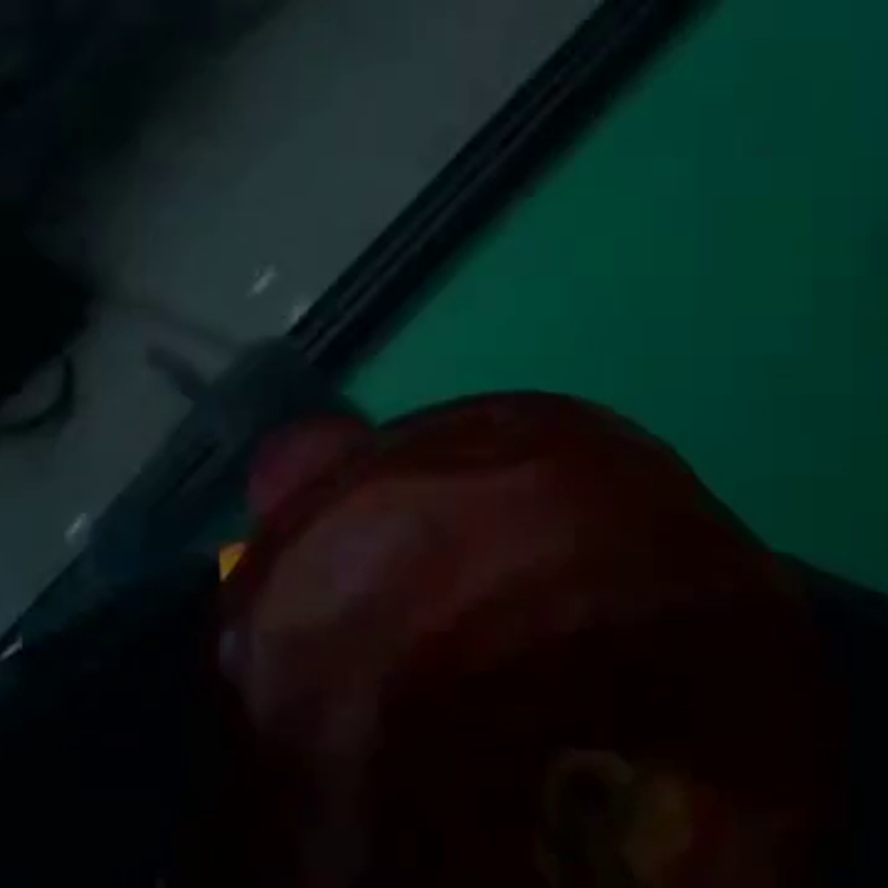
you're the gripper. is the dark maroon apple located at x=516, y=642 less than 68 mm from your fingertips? Yes.
